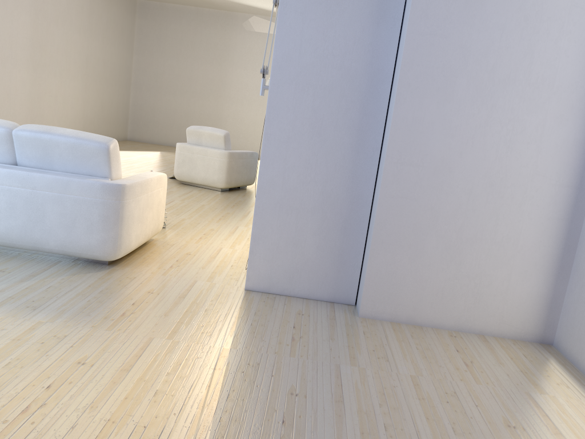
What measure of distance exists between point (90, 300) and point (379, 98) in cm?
200

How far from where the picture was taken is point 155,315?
2683 millimetres

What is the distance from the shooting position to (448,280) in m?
2.99

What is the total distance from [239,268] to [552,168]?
213 cm

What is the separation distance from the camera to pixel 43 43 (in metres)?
8.93

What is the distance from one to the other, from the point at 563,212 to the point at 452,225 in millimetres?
620

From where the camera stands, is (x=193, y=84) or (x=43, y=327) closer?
(x=43, y=327)

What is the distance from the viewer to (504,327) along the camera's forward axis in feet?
9.93

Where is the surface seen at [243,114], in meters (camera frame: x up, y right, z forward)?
(2.75, -1.30, 13.30)

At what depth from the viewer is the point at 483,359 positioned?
106 inches

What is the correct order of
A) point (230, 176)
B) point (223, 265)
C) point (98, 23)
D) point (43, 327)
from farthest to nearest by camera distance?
point (98, 23), point (230, 176), point (223, 265), point (43, 327)

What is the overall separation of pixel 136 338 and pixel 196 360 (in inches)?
13.5

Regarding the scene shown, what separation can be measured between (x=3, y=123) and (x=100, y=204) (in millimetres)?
842

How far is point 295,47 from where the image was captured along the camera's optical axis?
2.97 m

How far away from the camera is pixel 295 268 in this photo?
322cm

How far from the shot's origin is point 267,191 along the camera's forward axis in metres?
3.14

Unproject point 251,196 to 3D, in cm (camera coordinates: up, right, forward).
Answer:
(31, -57, 700)

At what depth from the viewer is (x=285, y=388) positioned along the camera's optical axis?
84.1 inches

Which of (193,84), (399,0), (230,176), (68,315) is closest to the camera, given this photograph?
(68,315)

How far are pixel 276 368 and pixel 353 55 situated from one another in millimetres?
1819

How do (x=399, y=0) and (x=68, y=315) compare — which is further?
(x=399, y=0)

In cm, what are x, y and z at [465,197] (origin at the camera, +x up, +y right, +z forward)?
(13, 99, 289)

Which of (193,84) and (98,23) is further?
(193,84)
